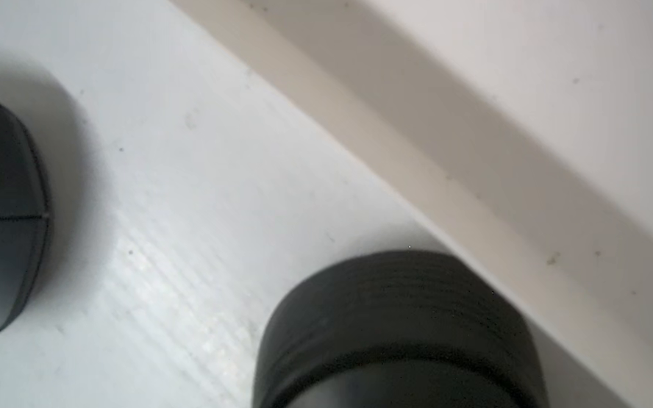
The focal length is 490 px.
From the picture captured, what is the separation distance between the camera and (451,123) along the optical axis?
0.104 m

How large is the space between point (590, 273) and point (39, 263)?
0.119 meters

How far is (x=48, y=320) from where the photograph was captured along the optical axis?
5.05 inches

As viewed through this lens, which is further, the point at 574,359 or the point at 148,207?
the point at 148,207

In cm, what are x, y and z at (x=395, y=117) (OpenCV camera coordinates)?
(1.6, -1.8, 10.7)

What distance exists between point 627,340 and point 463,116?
0.055m

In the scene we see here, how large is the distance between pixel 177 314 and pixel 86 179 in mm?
37

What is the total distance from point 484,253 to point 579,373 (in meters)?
0.030

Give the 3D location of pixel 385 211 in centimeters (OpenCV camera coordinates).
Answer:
(1.4, 0.1, 10.8)

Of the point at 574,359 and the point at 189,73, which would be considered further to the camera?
the point at 189,73

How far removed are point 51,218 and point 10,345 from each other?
0.031 metres

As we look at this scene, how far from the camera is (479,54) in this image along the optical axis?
103 millimetres

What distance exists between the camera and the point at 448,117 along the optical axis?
0.104 meters

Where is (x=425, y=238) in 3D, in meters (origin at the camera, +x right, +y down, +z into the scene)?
(0.022, 0.007, 0.106)

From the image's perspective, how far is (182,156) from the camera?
0.119m

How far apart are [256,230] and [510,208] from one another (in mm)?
57

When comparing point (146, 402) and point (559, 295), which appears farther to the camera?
point (146, 402)

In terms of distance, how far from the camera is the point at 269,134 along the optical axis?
11.4 cm

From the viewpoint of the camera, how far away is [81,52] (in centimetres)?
12.4

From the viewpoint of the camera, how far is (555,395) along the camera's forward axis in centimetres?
9.9

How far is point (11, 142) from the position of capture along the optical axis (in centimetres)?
10.9
